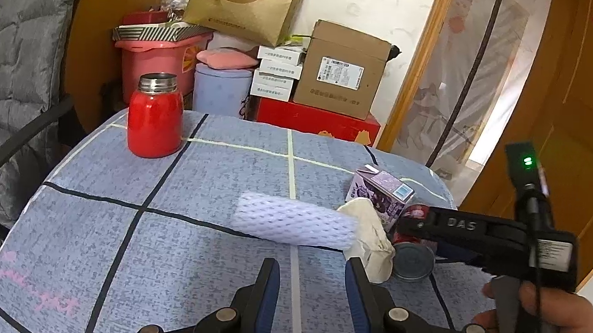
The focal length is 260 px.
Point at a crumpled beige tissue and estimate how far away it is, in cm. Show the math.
Location: (370, 235)
Edge pixels: (343, 252), (385, 232)
Size in the image = sqrt((385 - 343)^2 + (252 - 232)^2) = 47 px
Physical size ≈ 4.4 cm
Depth = focal length * physical size / size in the image = 260 * 4.4 / 47 = 24.3 cm
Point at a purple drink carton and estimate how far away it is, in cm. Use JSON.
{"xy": [381, 192], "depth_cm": 29.2}
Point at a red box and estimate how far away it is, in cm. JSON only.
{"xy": [317, 119], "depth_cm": 77.9}
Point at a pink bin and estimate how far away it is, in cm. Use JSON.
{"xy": [156, 60], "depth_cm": 52.4}
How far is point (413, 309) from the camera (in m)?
0.22
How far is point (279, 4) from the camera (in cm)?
54.5
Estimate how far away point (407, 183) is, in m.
0.41
